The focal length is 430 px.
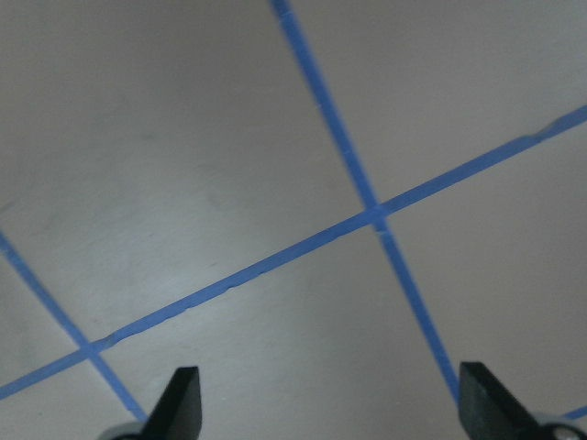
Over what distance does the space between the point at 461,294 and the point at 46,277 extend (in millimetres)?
302

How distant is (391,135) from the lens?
0.898 ft

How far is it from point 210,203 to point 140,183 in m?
0.05

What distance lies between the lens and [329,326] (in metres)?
0.32

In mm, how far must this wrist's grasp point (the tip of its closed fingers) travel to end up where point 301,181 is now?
149

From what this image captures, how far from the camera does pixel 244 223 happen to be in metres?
0.29

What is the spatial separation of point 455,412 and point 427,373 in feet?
0.15

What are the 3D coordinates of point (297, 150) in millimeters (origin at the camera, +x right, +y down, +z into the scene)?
(1, -45, 276)

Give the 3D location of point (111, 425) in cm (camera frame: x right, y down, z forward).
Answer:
(-15.3, 17.1, 35.3)

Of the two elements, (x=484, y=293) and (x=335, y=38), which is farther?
(x=484, y=293)

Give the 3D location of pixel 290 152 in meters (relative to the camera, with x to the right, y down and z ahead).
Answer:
(-0.003, -0.044, 0.277)

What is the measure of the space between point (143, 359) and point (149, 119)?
0.605 feet

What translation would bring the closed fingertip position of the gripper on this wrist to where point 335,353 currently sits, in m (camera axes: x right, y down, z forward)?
(0.019, 0.046, 0.170)

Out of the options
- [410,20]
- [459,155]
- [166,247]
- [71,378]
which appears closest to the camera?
[410,20]

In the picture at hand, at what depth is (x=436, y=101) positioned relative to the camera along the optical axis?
26.7 cm

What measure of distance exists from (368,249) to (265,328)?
0.10 metres

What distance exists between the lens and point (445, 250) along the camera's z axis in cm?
30.1

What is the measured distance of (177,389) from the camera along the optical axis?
12.8 cm

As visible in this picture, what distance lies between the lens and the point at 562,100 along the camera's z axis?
26.7 centimetres

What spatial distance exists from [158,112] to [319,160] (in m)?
0.11

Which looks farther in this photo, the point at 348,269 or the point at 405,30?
the point at 348,269

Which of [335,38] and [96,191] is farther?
[96,191]

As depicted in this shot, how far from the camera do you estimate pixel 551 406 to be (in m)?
0.35

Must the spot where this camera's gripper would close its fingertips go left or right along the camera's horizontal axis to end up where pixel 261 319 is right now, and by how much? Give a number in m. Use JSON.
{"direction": "left", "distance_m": 0.037}

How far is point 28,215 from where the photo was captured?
290 millimetres

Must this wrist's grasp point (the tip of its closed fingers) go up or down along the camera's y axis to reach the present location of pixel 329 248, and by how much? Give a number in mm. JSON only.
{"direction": "up", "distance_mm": 37}

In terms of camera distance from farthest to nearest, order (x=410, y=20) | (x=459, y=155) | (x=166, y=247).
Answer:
(x=166, y=247) > (x=459, y=155) > (x=410, y=20)
